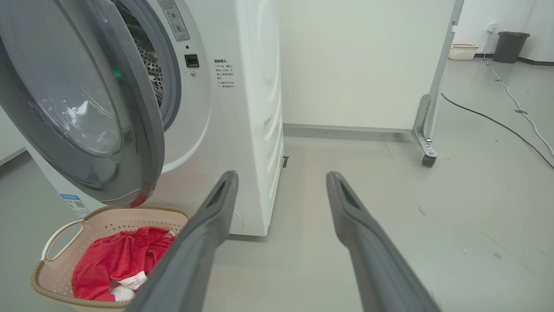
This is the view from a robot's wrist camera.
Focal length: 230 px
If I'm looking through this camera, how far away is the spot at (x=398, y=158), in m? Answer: Around 0.912 metres
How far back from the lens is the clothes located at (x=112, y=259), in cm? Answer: Around 41.1 centimetres
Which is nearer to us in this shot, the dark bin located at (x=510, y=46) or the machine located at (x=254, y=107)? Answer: The machine
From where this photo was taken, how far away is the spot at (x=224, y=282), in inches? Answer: Around 20.0 inches
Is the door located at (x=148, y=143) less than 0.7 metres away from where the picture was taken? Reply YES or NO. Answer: YES
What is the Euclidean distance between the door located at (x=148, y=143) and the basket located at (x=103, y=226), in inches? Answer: Around 16.3 inches
